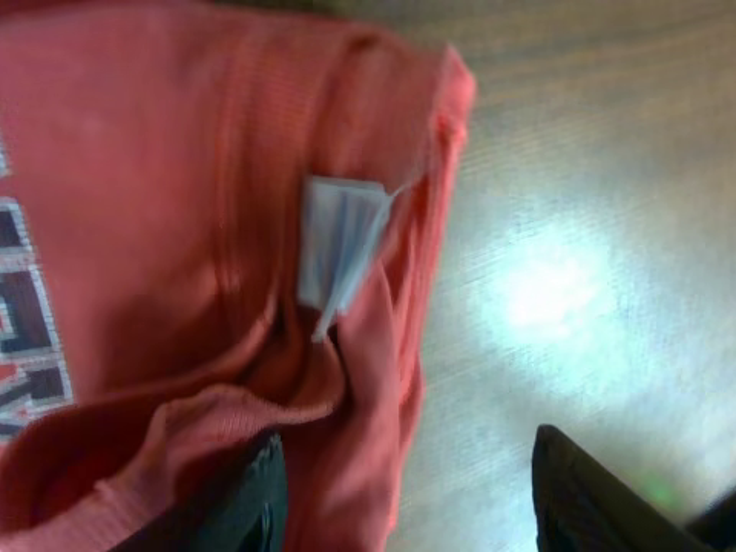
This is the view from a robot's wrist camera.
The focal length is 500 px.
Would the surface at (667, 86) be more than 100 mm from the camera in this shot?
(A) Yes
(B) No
A
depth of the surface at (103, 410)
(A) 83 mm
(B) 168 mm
B
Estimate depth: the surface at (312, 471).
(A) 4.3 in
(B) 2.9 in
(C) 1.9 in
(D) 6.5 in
D
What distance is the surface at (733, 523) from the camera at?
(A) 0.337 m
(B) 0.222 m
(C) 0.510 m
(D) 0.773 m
A
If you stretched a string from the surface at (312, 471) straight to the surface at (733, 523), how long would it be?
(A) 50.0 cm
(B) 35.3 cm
B
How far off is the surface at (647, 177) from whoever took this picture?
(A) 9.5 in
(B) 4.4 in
A
